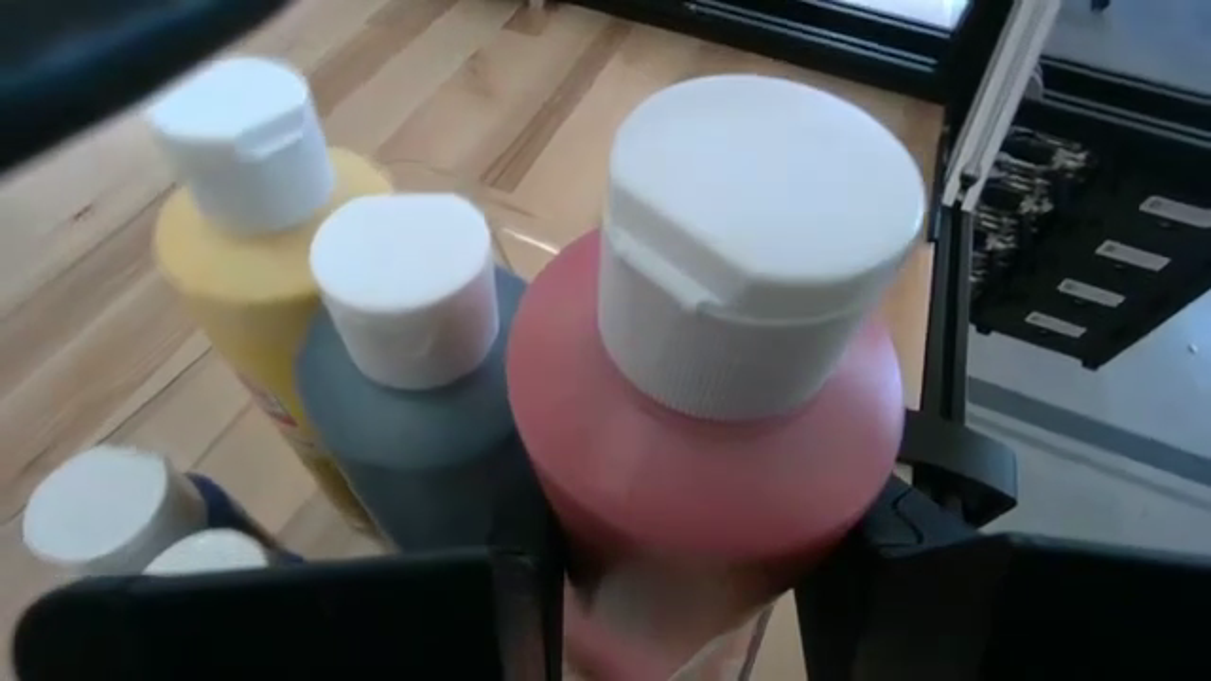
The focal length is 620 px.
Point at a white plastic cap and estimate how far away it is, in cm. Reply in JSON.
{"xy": [233, 120], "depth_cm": 10.7}
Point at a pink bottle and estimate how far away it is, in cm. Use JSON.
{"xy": [704, 369], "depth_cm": 5.8}
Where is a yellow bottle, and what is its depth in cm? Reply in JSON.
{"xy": [267, 180], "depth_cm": 11.1}
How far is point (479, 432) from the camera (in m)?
0.107
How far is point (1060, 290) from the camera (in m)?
0.513
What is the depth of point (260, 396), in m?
0.149
